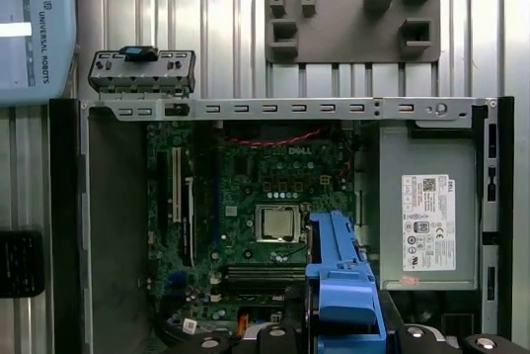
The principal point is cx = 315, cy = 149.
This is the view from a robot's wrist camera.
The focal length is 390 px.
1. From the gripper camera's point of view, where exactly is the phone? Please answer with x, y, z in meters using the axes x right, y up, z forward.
(-0.352, -0.136, 0.464)
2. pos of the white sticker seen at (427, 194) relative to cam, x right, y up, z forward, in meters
(0.090, -0.036, 0.312)
